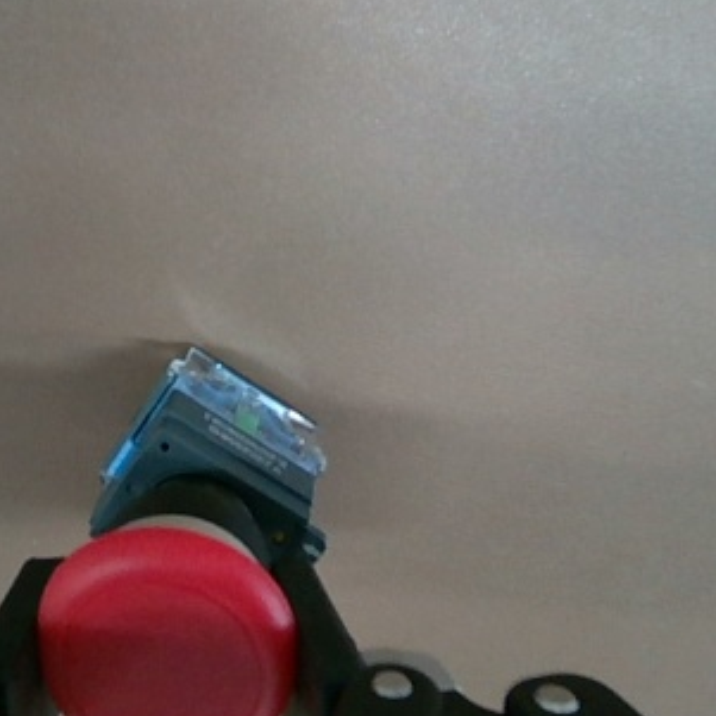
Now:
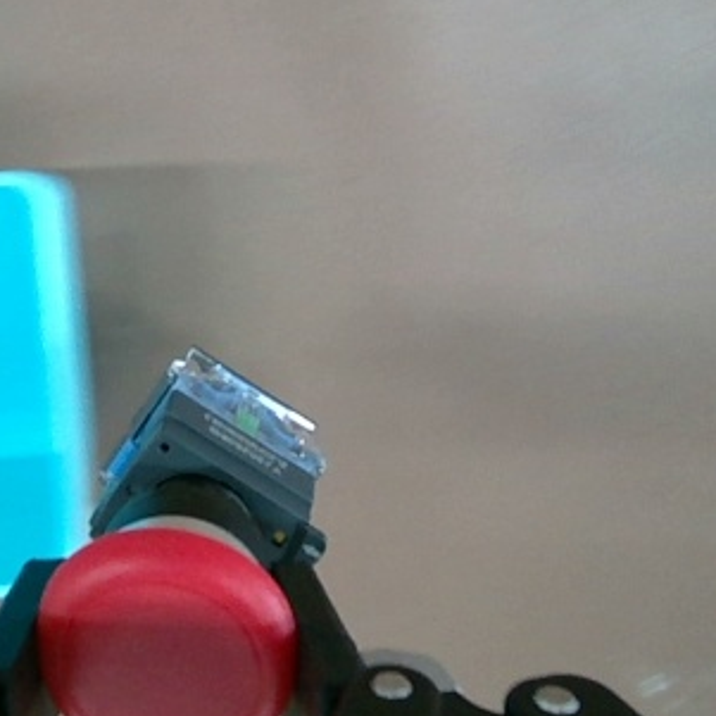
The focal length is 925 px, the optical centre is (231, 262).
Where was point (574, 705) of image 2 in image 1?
on the gripper
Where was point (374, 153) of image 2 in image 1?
out of view
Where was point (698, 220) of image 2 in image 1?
[116, 47]
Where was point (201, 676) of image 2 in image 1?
moved
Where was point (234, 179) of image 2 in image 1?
out of view
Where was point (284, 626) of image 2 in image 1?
on the gripper
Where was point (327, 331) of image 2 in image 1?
out of view
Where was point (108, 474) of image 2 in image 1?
moved
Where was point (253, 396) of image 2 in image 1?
moved
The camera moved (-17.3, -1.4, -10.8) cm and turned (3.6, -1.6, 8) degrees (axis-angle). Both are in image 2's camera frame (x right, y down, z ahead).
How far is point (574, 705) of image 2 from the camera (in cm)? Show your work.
Same point in image 1: it moves with the camera, so can't triangulate
Depth ~ 10.9 cm
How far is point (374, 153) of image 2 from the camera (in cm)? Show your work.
Same point in image 1: out of view, so can't triangulate
Depth ~ 28.7 cm
